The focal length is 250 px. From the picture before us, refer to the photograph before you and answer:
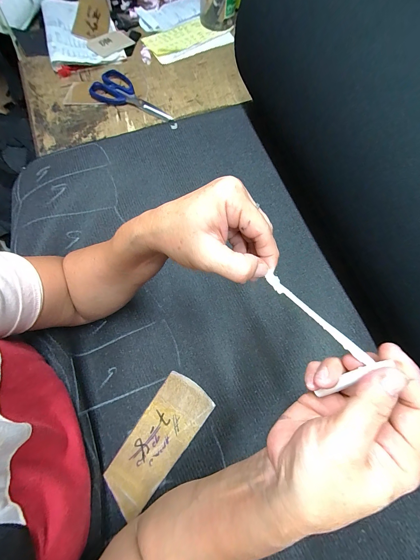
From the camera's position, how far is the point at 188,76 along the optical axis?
54.5 cm

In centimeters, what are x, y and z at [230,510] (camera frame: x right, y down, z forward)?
(1.5, 16.8, 17.9)

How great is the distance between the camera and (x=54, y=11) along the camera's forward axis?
60.2cm

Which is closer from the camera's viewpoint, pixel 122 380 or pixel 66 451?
pixel 66 451

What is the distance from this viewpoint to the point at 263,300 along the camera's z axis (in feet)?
1.251

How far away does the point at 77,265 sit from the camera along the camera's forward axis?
27.7cm

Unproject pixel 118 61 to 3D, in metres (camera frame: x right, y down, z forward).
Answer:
(-0.206, -0.491, 0.554)

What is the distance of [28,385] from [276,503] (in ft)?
0.767

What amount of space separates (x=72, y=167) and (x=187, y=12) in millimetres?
534

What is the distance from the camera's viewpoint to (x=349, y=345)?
16.1cm

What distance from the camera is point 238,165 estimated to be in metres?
0.469

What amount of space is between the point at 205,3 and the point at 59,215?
619 millimetres

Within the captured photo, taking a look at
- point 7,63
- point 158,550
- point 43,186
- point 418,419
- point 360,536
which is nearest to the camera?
point 418,419

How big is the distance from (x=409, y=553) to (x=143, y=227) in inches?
18.26

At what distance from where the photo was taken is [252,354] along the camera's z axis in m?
0.356

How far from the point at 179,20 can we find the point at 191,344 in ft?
2.594

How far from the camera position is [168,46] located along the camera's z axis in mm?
559

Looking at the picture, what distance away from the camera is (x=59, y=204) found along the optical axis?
1.348 feet

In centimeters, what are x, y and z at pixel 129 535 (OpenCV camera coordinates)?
(-8.0, 25.6, 24.6)

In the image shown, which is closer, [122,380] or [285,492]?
[285,492]

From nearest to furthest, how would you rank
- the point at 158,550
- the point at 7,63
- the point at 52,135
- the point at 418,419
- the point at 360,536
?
the point at 418,419 → the point at 158,550 → the point at 360,536 → the point at 52,135 → the point at 7,63

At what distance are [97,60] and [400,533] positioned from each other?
95.6cm

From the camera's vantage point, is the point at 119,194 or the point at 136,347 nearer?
the point at 136,347
